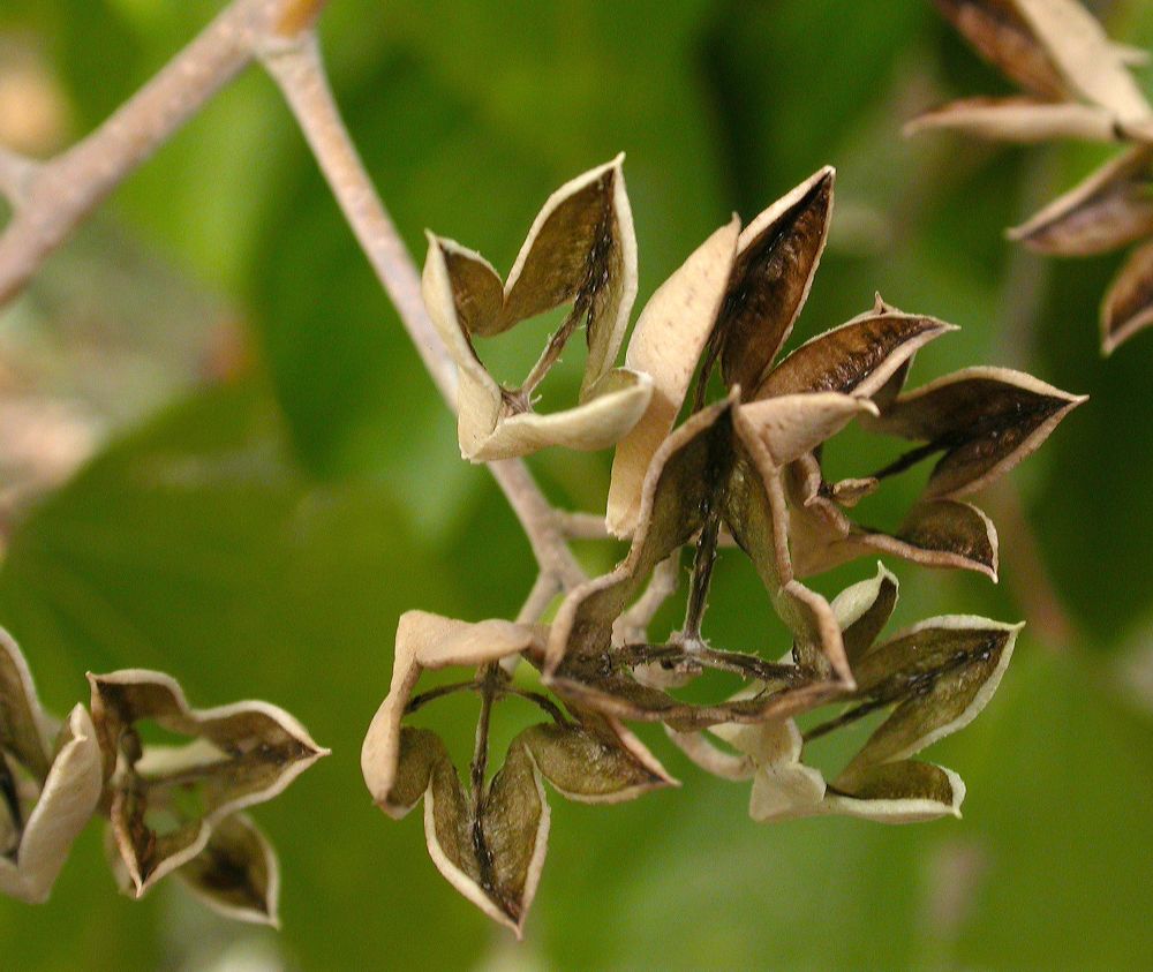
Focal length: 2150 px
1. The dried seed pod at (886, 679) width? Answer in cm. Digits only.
1.5
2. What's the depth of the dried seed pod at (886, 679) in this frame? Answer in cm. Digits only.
14.1
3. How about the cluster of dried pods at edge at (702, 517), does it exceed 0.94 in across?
yes
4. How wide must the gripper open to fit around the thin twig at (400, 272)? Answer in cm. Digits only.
0.3
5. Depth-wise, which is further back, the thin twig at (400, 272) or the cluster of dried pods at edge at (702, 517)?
thin twig
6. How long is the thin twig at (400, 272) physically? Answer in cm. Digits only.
4.8
